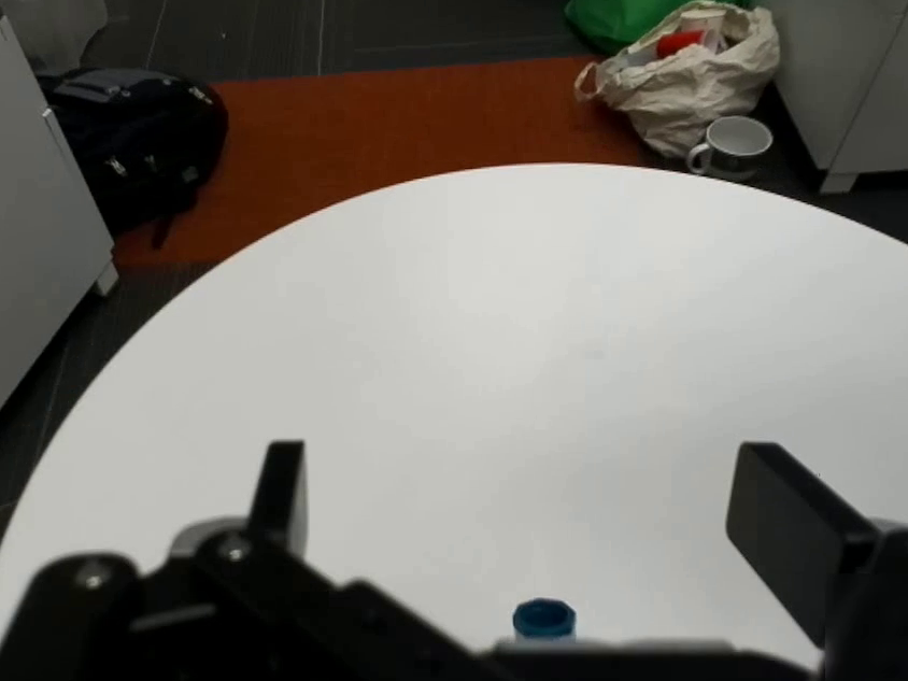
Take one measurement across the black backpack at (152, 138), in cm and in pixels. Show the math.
Real size ~ 30.0 cm
Edges: (119, 68), (186, 210)
Size in the image = sqrt((186 - 119)**2 + (210 - 68)**2) = 157 px
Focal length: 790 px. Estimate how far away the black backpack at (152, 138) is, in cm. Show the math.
Distance = focal length * real size / size in the image = 790 * 30.0 / 157 = 151.0 cm
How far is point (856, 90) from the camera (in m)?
1.374
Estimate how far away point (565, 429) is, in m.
0.425
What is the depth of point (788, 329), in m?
0.452
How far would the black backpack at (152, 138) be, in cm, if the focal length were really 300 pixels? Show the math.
Distance = focal length * real size / size in the image = 300 * 30.0 / 157 = 57.3 cm
